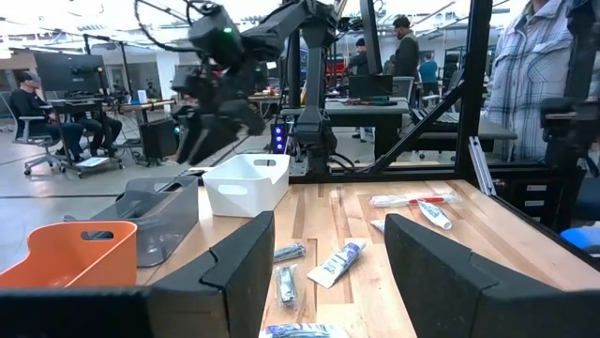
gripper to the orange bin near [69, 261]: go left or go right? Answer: Left
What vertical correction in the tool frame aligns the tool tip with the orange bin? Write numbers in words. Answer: Down: one hundred eighty-four millimetres
